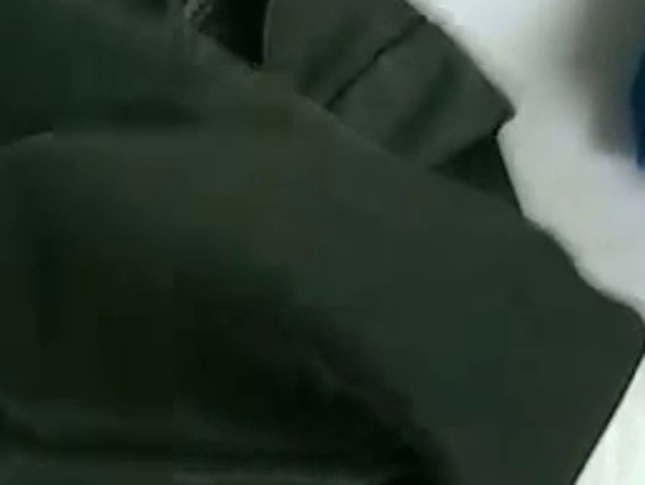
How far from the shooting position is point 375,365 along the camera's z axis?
14.8 centimetres

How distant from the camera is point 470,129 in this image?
0.768 ft

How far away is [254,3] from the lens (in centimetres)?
22.1

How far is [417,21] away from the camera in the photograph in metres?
0.234

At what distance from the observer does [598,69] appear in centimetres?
24.6

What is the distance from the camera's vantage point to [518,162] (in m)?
0.241

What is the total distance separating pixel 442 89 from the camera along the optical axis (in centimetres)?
23.4

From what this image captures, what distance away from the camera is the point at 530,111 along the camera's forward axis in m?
0.243

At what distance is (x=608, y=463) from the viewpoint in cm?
23.2
